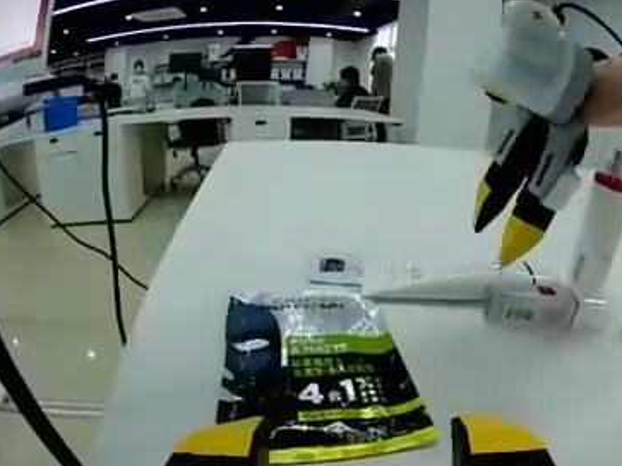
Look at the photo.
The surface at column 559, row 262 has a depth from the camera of 14.2 inches.
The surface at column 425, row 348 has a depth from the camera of 9.2 inches.
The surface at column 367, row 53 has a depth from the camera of 198.9 inches.
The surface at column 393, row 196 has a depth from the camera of 22.6 inches.
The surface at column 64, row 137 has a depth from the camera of 81.1 inches.
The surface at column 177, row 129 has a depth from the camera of 129.1 inches.
